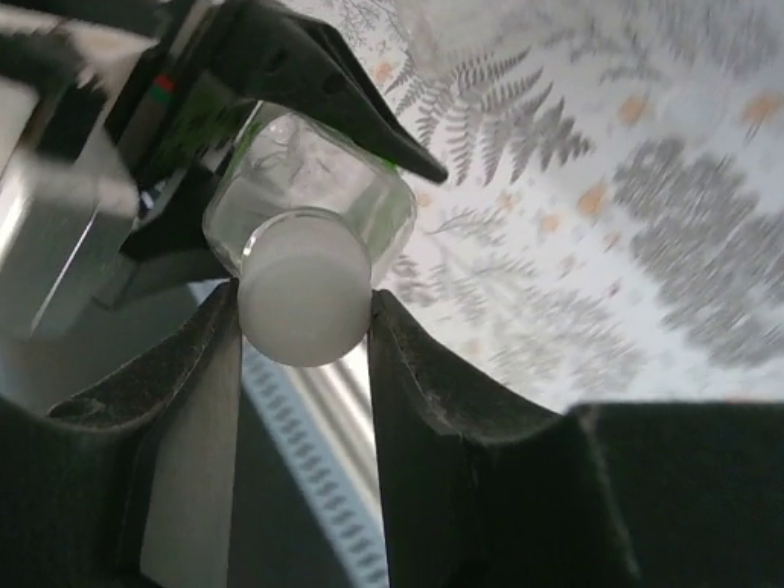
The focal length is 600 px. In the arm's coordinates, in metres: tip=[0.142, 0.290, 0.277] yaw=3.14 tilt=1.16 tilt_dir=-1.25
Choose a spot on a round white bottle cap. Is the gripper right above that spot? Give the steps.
Round white bottle cap: at (302, 281)
Going straight down, the gripper lands at: (308, 297)
Offset right in the image ≈ 0.008 m
Offset up in the image ≈ 0.002 m
Image right, in the arm's axes = (cos(yaw), sin(yaw)) = (cos(3.14), sin(3.14)) = (-1.000, 0.002)
Image up, in the arm's axes = (-sin(yaw), cos(yaw)) = (-0.002, -1.000)
Move = offset right · image right + offset up · image up = 0.008 · (-1.000, 0.002) + 0.002 · (-0.002, -1.000) = (-0.008, -0.002) m
Target = tip + move = (0.142, 0.290) + (-0.008, -0.002) = (0.134, 0.288) m
Distance to move = √((-0.008)² + (-0.002)²) = 0.008 m
Lined up (within 0.02 m)? 0.008 < 0.02, so yes
